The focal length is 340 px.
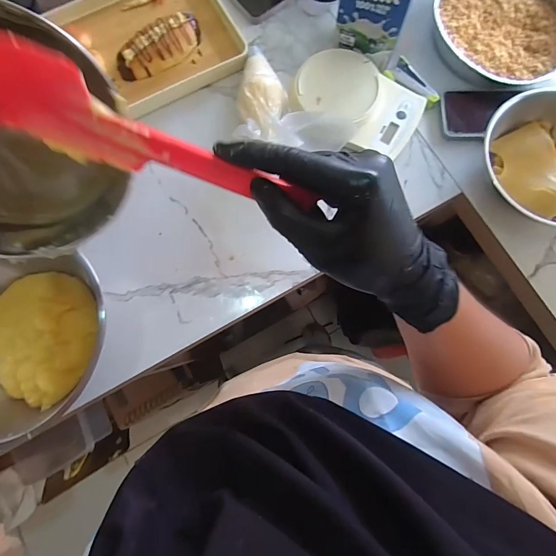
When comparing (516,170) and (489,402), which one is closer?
(489,402)

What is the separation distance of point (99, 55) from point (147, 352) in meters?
0.471

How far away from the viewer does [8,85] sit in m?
0.175

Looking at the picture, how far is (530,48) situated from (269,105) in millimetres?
433

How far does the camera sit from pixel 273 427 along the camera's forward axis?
20.6 cm

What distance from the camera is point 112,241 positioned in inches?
19.34

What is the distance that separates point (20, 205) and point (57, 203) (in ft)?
0.099

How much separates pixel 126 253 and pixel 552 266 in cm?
60.0

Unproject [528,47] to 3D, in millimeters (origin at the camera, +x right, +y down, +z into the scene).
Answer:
(394, -367, 520)

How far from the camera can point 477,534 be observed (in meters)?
0.149

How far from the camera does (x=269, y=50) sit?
0.540 meters

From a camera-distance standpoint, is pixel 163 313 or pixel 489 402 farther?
pixel 163 313

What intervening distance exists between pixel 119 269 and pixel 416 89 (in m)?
0.516

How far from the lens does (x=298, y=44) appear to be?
1.769 ft

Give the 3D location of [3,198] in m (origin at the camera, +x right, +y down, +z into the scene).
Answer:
(-0.253, -0.075, 0.313)

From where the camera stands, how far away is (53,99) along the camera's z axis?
179 millimetres

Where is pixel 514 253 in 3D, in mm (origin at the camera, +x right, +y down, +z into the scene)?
(329, -36, 481)

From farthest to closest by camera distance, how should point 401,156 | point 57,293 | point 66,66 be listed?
point 401,156
point 57,293
point 66,66

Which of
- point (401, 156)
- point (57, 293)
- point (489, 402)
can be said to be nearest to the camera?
point (489, 402)

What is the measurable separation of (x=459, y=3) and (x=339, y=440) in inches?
26.61

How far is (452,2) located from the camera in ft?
1.726

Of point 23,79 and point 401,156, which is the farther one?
point 401,156

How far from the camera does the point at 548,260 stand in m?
0.482
